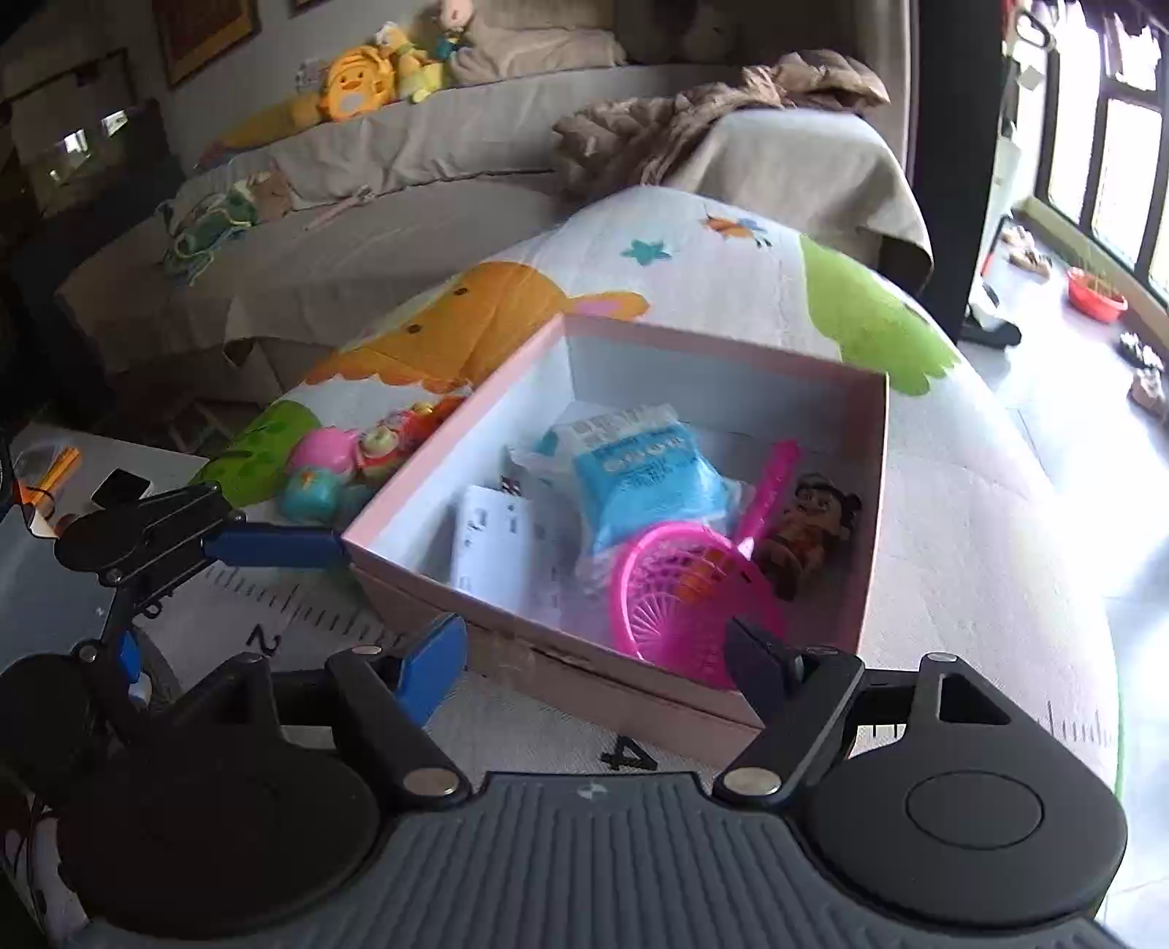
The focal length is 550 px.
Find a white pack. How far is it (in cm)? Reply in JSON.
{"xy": [497, 548], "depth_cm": 24.0}
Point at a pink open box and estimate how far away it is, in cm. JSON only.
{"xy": [454, 431], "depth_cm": 25.3}
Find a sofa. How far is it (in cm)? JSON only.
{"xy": [366, 183], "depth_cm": 136.3}
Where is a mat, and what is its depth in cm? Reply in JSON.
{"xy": [987, 548], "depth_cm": 24.4}
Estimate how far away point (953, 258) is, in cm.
98.0
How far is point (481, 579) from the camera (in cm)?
22.9
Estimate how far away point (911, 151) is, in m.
0.78
